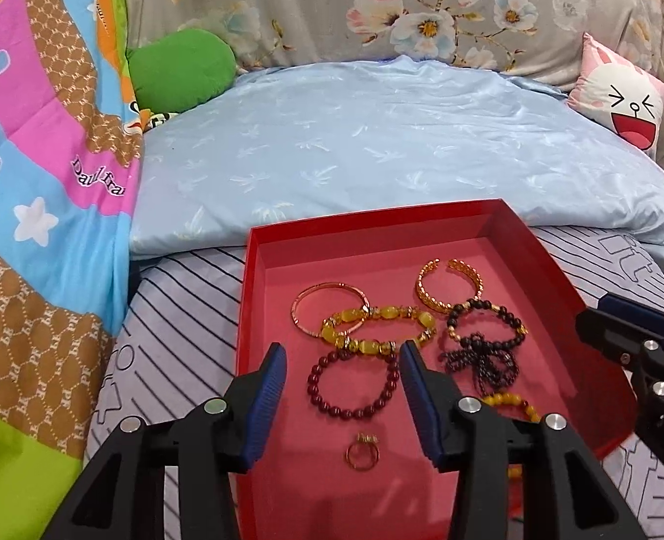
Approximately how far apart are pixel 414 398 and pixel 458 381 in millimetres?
118

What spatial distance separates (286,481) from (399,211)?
0.735 ft

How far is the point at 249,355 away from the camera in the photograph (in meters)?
0.185

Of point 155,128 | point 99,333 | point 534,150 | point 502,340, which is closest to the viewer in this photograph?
point 502,340

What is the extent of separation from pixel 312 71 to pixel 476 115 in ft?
1.710

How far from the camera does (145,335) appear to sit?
0.761 feet

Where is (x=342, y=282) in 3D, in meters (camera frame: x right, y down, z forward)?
(0.008, 0.011, 0.256)

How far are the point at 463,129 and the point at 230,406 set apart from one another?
490 mm

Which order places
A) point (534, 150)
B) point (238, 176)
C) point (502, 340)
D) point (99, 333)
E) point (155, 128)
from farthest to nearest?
point (155, 128), point (534, 150), point (238, 176), point (99, 333), point (502, 340)

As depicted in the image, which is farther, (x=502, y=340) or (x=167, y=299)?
(x=167, y=299)

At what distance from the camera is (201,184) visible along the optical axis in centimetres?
33.0

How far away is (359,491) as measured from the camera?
5.66 inches

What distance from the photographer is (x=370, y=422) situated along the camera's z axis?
0.576ft

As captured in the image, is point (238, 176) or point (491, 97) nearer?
point (238, 176)

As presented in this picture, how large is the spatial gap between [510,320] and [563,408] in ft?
0.284

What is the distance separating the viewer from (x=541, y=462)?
0.051 metres

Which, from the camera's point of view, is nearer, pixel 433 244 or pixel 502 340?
pixel 502 340

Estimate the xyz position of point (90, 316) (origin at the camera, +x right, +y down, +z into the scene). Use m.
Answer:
(-0.237, 0.046, 0.223)

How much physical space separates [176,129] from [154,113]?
0.178m

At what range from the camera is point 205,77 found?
65.3cm

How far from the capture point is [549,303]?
20.0 cm

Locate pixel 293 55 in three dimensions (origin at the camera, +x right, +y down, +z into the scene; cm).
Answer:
(-12.9, -67.8, 77.3)

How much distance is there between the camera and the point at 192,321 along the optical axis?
243 mm
